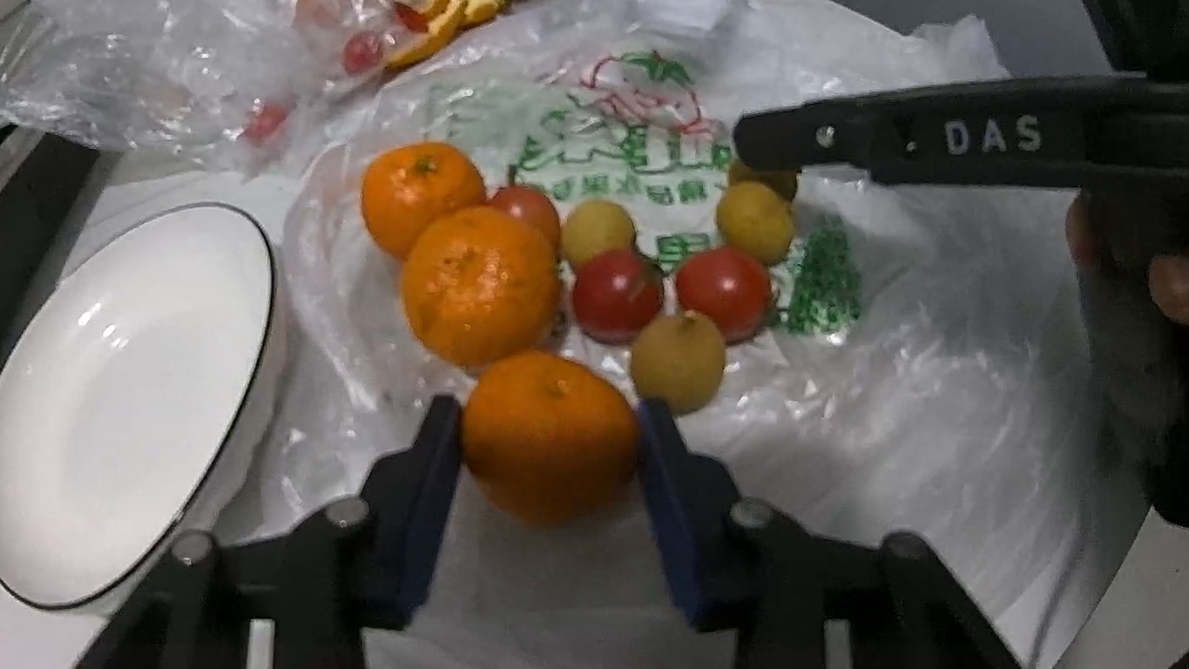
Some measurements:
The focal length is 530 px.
Q: Edge to edge, how wide is the large orange at (546, 430)?
A. 4 cm
B. 7 cm
A: A
Q: What's the distance to the large orange at (546, 430) from the camera position?
A. 5 cm
B. 3 cm
C. 10 cm
D. 7 cm
A: C
